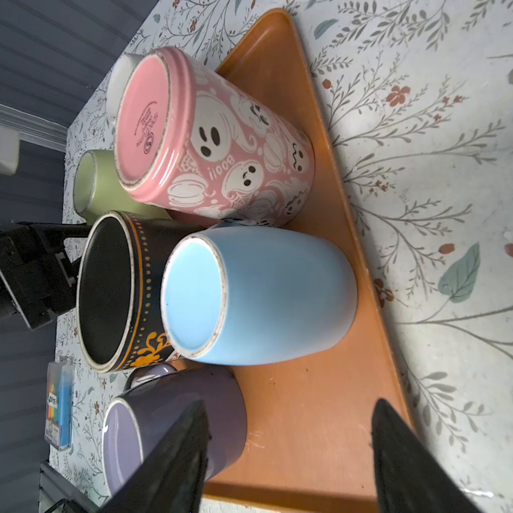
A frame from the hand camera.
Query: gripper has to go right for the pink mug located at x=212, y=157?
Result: No.
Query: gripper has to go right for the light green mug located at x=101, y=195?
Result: No.
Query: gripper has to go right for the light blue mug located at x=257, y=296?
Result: No.
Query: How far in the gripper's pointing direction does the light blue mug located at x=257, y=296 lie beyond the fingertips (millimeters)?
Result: 51 mm forward.
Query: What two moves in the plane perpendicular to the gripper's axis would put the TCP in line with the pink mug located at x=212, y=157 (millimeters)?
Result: Move the gripper 41 mm left and 58 mm up.
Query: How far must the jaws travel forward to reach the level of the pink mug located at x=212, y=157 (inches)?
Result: 4.0 in ahead.
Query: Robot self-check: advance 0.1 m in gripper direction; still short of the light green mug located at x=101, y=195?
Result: Yes.
